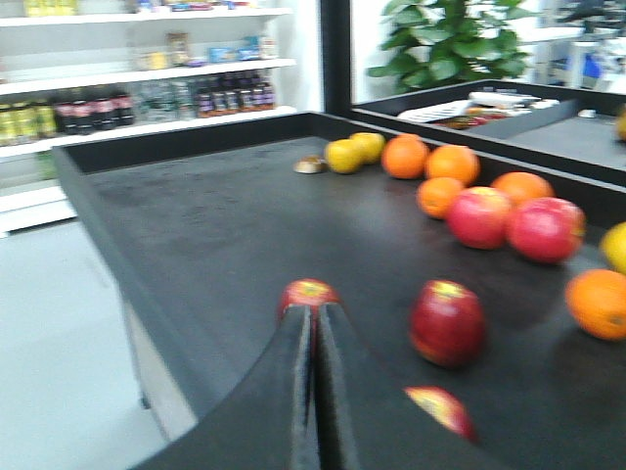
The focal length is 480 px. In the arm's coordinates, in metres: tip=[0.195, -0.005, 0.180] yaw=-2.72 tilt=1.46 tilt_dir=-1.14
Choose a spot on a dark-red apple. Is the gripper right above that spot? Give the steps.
Dark-red apple: at (448, 330)
Spot straight below the gripper: below the image
Offset right in the image ≈ 0.137 m
Offset up in the image ≈ 0.277 m
Image right, in the arm's axes = (cos(yaw), sin(yaw)) = (cos(-2.72), sin(-2.72)) = (-0.912, -0.409)
Image up, in the arm's axes = (-sin(yaw), cos(yaw)) = (0.409, -0.912)
Move = offset right × image right + offset up × image up = 0.137 × (-0.912, -0.409) + 0.277 × (0.409, -0.912) = (-0.012, -0.309) m
New position = tip + move = (0.195, -0.005) + (-0.012, -0.309) = (0.183, -0.314) m
Distance to move = √((-0.012)² + (-0.309)²) = 0.309 m
Lined up (within 0.02 m)? 0.309 ≥ 0.02, so no
